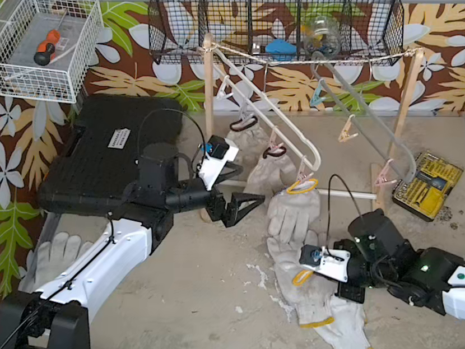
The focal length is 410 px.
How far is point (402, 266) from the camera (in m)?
0.624
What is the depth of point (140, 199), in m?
0.675
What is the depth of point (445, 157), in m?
1.101
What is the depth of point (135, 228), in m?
0.599
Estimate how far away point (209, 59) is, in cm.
73.6
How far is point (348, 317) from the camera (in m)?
0.843
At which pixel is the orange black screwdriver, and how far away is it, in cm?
(46, 50), 81.2 cm
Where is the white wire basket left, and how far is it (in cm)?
(42, 43), 81.7 cm
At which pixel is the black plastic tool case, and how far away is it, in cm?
(105, 149), 105.5 cm
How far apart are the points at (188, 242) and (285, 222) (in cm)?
24.2
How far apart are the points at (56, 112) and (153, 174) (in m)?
0.619
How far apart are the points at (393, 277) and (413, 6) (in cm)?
69.1
